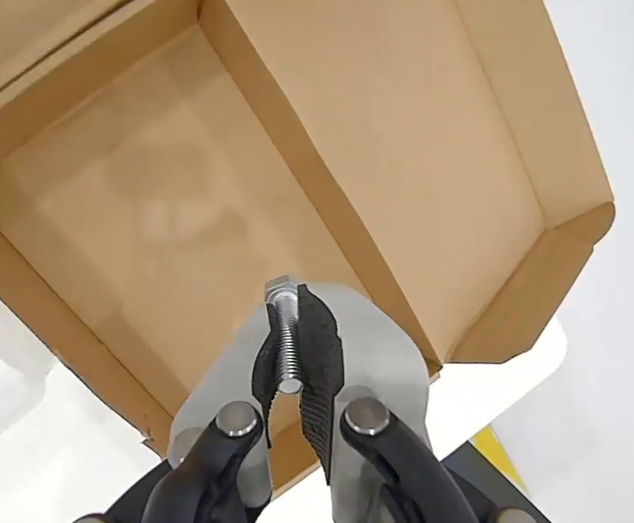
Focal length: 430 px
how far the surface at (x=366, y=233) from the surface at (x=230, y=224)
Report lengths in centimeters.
11 cm
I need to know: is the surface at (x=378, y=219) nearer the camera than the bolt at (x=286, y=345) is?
nope
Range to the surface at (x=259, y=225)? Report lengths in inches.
14 in
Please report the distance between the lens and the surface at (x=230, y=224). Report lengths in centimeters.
35 cm
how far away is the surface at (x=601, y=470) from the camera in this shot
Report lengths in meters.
1.43 m
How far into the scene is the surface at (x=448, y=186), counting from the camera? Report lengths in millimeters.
353 mm
